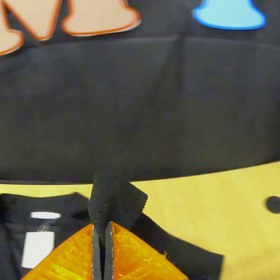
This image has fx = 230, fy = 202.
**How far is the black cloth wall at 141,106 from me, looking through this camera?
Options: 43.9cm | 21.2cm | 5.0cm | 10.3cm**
43.9cm

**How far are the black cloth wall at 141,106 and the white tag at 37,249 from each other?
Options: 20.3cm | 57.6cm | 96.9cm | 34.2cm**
34.2cm

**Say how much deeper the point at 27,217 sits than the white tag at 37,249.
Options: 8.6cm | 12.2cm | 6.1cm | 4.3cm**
6.1cm

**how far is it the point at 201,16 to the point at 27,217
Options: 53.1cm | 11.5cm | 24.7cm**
53.1cm

